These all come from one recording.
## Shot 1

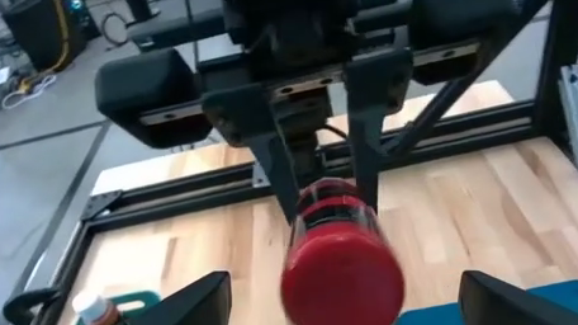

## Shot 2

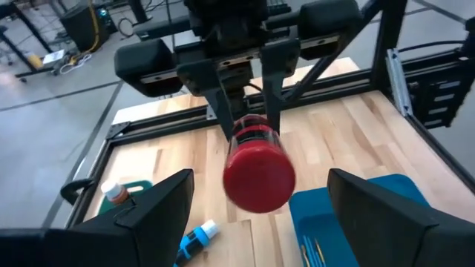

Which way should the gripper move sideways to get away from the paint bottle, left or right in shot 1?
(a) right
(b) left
(a) right

